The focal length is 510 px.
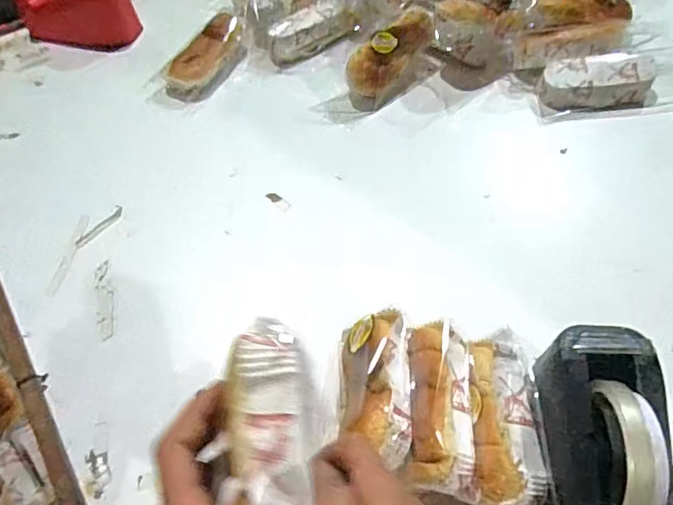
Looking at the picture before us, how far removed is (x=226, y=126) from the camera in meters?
0.679

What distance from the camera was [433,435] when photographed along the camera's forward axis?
0.382 m

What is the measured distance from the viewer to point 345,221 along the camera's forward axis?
0.600m

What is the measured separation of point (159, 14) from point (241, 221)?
51.4cm

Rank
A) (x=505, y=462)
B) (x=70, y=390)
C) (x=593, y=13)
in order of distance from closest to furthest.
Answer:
(x=505, y=462)
(x=70, y=390)
(x=593, y=13)

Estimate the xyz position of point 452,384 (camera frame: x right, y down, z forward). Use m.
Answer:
(0.091, 0.104, 0.408)

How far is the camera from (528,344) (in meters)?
0.464

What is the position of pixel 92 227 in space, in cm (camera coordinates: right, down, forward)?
(-29.1, -3.0, 59.2)

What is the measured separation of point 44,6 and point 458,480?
940 millimetres

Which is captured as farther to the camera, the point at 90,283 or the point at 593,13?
the point at 593,13

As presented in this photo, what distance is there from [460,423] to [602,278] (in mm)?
241

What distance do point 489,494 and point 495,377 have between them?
8.7 centimetres

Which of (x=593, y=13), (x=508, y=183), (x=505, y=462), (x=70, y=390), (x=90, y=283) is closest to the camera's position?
(x=505, y=462)

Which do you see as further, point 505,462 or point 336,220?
point 336,220

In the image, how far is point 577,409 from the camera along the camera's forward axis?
363 mm

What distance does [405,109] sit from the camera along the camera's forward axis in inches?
27.58

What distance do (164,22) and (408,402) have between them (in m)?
0.758

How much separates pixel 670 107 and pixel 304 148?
0.477 meters

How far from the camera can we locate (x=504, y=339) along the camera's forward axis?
17.38 inches

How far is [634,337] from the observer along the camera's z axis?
1.232 ft

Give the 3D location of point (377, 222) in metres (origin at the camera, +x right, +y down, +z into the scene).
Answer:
(0.048, -0.035, 0.599)

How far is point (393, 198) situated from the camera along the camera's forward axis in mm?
616

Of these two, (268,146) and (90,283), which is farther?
(268,146)
